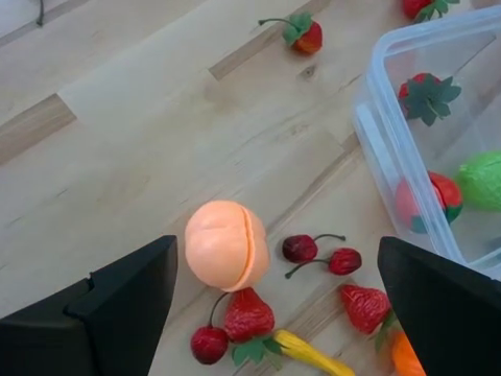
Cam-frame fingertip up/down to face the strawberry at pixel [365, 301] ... Down.
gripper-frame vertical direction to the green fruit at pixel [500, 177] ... Down.
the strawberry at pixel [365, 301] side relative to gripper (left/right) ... Right.
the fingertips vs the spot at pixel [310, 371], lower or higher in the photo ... Higher.
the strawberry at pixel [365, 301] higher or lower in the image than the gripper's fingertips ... Lower.
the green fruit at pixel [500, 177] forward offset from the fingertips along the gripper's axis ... 14.7cm.
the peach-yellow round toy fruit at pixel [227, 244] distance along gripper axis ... 7.3cm.
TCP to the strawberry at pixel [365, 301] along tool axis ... 9.5cm.
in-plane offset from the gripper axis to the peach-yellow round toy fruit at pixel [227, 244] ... 2.3cm to the left / 3.8cm down.
